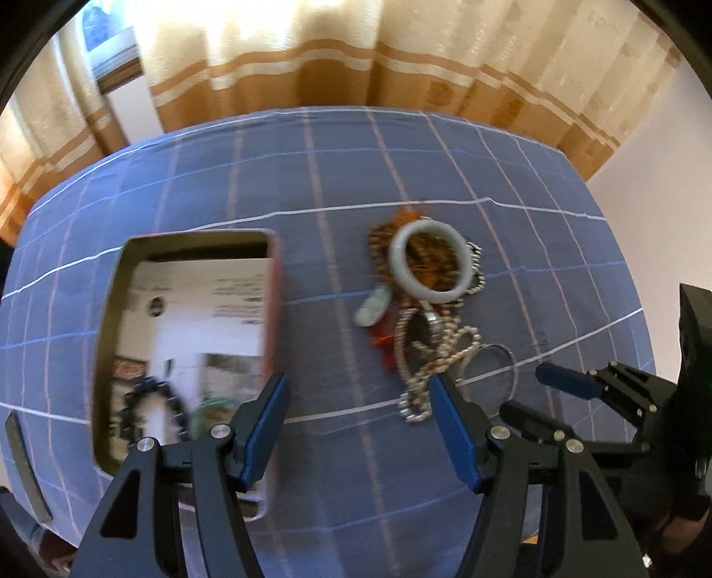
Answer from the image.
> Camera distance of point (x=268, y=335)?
Roughly 16.9 cm.
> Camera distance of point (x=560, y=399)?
Roughly 21.7 cm.
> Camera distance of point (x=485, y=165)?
Roughly 31.9 cm.
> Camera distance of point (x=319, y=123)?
Roughly 30.0 cm.
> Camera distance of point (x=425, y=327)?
Roughly 21.6 cm.
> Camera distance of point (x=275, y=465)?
Roughly 17.3 cm.
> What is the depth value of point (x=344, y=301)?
The depth is 22.5 cm.
